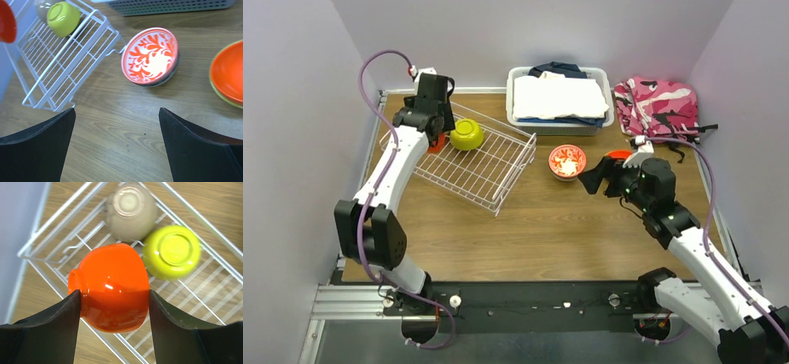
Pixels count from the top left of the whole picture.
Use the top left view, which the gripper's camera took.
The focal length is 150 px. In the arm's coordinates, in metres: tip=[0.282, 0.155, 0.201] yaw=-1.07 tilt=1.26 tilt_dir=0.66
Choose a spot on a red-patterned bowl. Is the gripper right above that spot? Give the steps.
Red-patterned bowl: at (151, 60)
Going straight down, the gripper lands at: (161, 128)
Offset right in the picture ≈ 0.002 m
Offset up in the picture ≈ 0.141 m
Picture right, in the arm's axes = (cos(yaw), sin(yaw)) = (cos(-1.07), sin(-1.07)) = (0.480, -0.877)
Picture up, in the arm's axes = (-sin(yaw), cos(yaw)) = (0.877, 0.480)
Move = offset right × picture right + offset up × picture up = 0.002 × (0.480, -0.877) + 0.141 × (0.877, 0.480) = (0.125, 0.066) m
New position = tip + move = (0.282, 0.155) + (0.125, 0.066) = (0.407, 0.221) m
Length of the move = √(0.125² + 0.066²) = 0.141 m
Lined up (within 0.02 m)? 0.141 ≥ 0.02, so no
